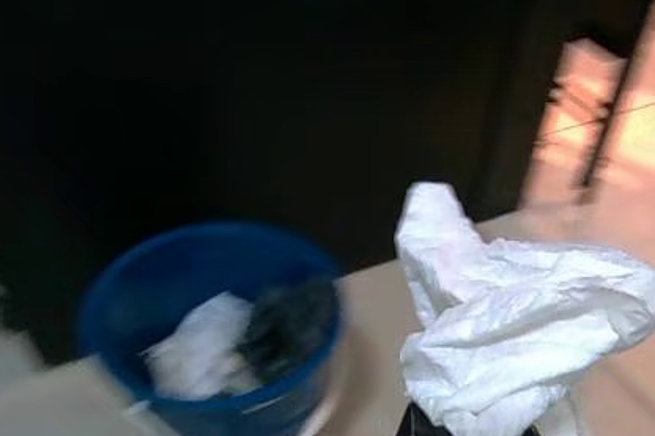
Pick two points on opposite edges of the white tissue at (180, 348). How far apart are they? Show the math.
Actual size: about 12.1 cm
Edge pixels: (147, 351), (237, 344)
Apparent size = sqrt((237 - 147)^2 + (351 - 344)^2) = 90 px
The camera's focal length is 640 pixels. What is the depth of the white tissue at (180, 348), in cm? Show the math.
Distance from the camera = focal length * actual size / apparent size = 640 * 12.1 / 90 = 86.0 cm
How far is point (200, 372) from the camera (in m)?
0.825
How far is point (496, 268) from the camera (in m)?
0.101
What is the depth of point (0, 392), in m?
0.953
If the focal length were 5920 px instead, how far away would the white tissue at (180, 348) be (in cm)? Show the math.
Distance from the camera = focal length * actual size / apparent size = 5920 * 12.1 / 90 = 795.9 cm
